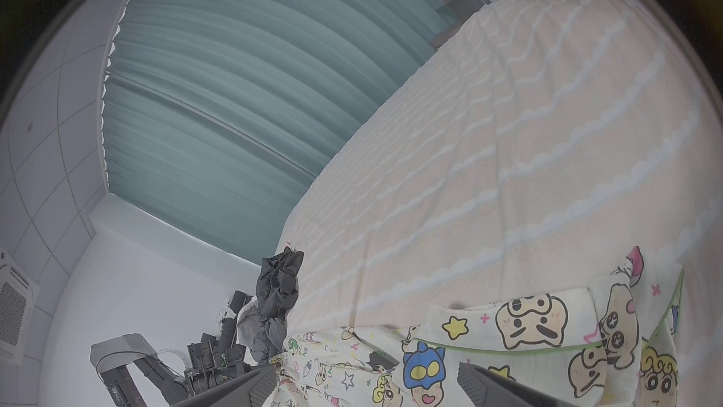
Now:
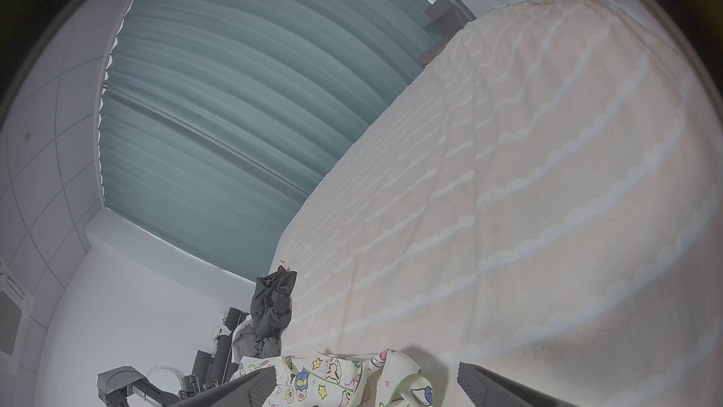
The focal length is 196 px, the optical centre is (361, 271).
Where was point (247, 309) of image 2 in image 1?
[252, 291]
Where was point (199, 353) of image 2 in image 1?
[204, 336]
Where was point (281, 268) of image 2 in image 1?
[287, 249]
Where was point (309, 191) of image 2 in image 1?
[316, 173]
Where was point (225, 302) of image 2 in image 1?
[230, 285]
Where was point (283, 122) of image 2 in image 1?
[291, 103]
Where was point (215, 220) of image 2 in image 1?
[221, 203]
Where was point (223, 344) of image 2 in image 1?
[228, 327]
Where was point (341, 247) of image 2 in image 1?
[351, 225]
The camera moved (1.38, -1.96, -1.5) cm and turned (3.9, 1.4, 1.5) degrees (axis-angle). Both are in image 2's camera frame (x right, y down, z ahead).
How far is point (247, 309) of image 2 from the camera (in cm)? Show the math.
In image 1: (252, 291)
Lens distortion: too large to triangulate
Depth by eye ≈ 229.1 cm
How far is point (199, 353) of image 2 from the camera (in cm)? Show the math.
In image 1: (204, 336)
Lens distortion: too large to triangulate
Depth by eye ≈ 171.3 cm
